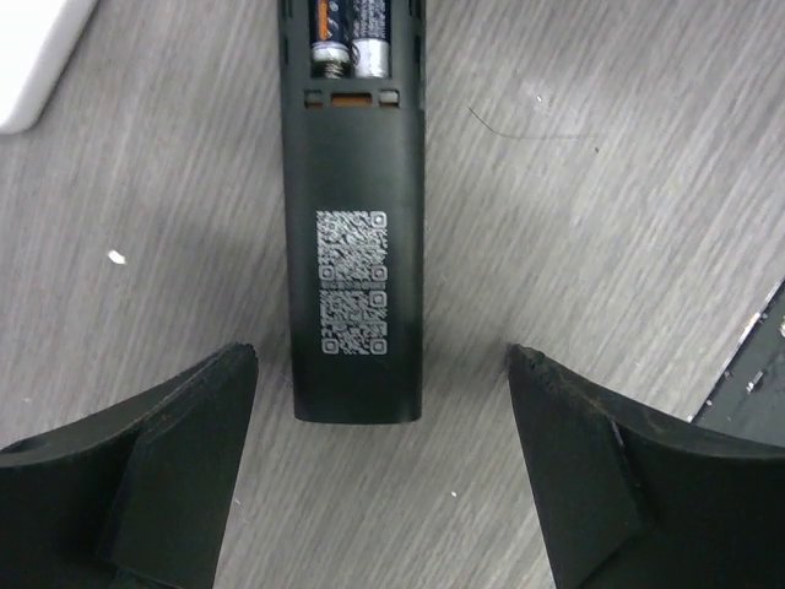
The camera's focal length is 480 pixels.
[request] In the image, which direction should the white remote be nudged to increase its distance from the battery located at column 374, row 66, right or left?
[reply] left
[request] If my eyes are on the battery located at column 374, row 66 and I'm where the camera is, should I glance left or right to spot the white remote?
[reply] left
